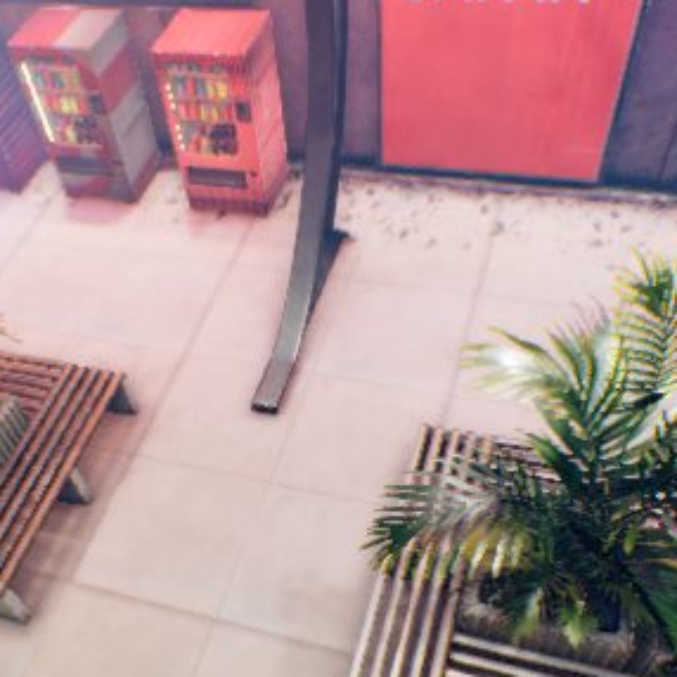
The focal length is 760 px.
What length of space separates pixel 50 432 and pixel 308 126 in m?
4.13

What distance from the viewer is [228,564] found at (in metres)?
6.72

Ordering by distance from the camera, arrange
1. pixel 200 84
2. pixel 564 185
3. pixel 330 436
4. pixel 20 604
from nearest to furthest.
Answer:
1. pixel 20 604
2. pixel 330 436
3. pixel 200 84
4. pixel 564 185

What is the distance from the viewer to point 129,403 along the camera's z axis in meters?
7.93

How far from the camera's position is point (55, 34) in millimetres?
9712

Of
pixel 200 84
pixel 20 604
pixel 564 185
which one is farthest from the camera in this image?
pixel 564 185

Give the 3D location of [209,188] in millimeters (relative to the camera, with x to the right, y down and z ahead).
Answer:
(-1704, -1819, 10261)

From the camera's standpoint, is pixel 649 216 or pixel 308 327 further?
pixel 649 216

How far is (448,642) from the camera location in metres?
5.54

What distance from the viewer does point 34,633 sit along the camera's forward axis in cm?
629

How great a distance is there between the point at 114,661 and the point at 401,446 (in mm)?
3449

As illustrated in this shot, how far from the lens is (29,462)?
6928mm

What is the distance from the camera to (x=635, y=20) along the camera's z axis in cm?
869

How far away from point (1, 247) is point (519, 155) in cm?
674

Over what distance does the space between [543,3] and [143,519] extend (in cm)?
657

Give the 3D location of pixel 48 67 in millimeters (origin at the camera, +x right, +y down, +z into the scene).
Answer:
(-3573, -3170, 9852)

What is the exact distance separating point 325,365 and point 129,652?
3.74 meters

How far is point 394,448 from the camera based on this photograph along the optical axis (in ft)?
24.9

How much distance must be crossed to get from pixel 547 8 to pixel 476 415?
418cm

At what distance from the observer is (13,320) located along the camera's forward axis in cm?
931

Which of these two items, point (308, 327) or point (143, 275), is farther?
point (143, 275)

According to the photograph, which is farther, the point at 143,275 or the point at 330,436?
the point at 143,275

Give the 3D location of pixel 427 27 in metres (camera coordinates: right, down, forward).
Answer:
(0.89, -3.20, 9.23)
